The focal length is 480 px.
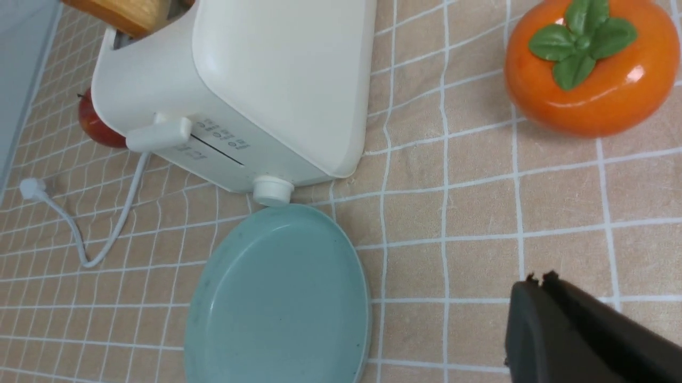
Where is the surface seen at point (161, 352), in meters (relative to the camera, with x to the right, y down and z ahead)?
(-0.180, 0.145, 0.461)

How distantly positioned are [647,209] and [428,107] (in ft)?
0.528

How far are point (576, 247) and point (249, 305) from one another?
0.814ft

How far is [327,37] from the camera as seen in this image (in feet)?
1.098

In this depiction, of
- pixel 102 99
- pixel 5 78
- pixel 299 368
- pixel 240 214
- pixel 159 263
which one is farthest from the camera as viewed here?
pixel 5 78

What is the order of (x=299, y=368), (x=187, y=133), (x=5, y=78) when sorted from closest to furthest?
(x=187, y=133) < (x=299, y=368) < (x=5, y=78)

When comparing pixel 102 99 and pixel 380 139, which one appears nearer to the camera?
pixel 102 99

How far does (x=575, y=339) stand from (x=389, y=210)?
0.879 ft

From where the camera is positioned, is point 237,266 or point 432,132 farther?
point 237,266

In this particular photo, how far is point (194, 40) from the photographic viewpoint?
0.259 metres

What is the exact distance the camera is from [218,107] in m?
0.274

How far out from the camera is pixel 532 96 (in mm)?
263

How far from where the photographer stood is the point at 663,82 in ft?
0.775

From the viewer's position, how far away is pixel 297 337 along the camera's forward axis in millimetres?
356

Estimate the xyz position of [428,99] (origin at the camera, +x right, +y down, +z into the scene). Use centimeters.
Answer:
(5.8, -7.6, 36.2)

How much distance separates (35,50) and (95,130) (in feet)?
1.938

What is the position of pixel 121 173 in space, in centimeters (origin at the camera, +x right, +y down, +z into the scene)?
(-29.2, -3.5, 61.7)

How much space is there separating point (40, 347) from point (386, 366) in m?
0.510

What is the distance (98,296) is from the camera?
56.0 cm

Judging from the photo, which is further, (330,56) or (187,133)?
(330,56)

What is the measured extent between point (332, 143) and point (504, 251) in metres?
0.135

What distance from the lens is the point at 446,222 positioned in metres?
0.323

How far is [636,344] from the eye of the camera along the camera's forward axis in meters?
0.085
